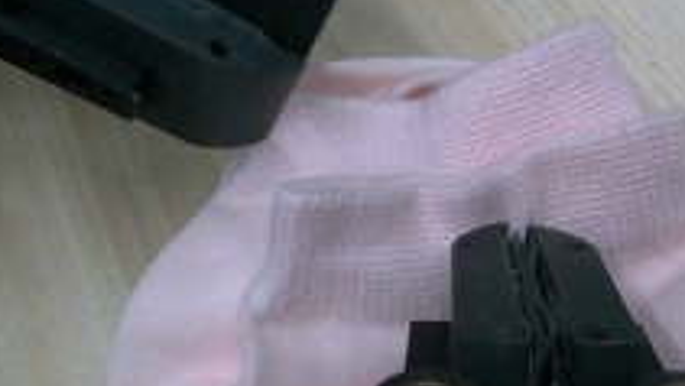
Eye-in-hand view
Along the camera's viewing axis, the sock at pixel x=323, y=293 is 9.6 cm out.
Along the camera's viewing axis, pixel x=417, y=254 is 9.4 cm out.
Along the camera's viewing axis, pixel x=303, y=261 is 9.4 cm out.
Along the camera's viewing axis, pixel x=24, y=338 is 14.1 cm out.
Along the camera's viewing axis, pixel x=595, y=267 is 7.8 cm out.
Along the camera's viewing axis, pixel x=534, y=121 is 11.3 cm out.
The distance from the sock at pixel x=323, y=293 to pixel x=417, y=254 is 1.4 cm.
